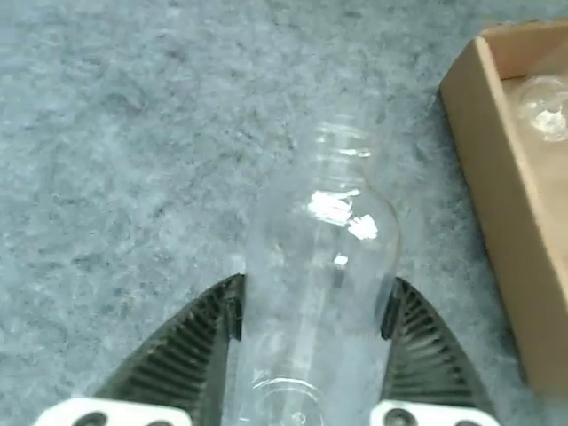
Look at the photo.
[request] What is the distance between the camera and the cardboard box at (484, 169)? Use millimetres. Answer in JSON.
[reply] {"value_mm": 176}
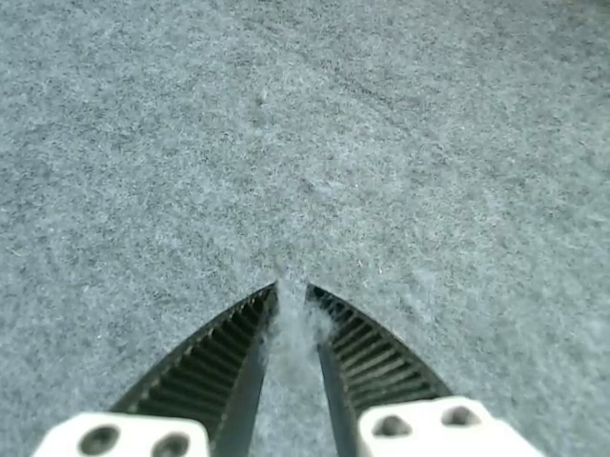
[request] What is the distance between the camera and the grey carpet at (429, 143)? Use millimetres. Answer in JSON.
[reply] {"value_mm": 202}
